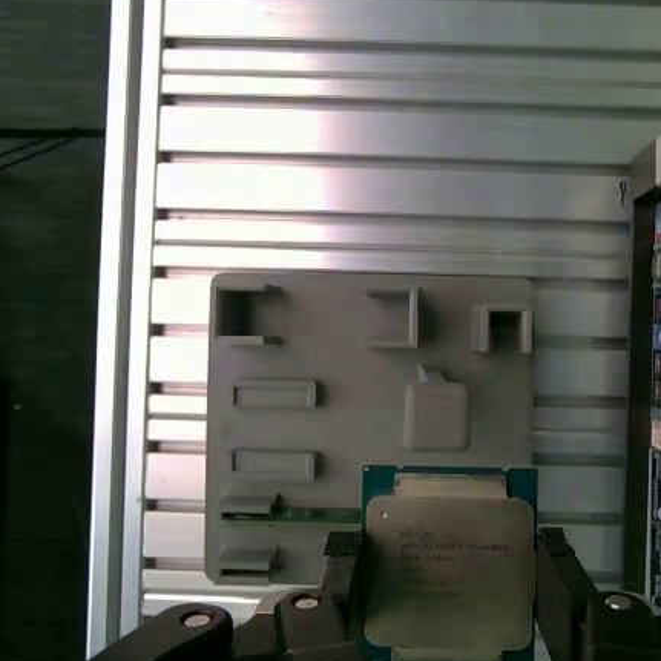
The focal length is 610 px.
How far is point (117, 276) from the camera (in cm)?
41.7
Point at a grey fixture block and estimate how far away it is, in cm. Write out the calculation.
Location: (342, 373)
Endpoints: (207, 427), (531, 427)
Size in the image = 531 - 207 = 324 px
True size ~ 21.7 cm
Distance from the camera = focal length * true size / size in the image = 610 * 21.7 / 324 = 40.9 cm
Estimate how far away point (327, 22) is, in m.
0.421
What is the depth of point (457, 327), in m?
0.410
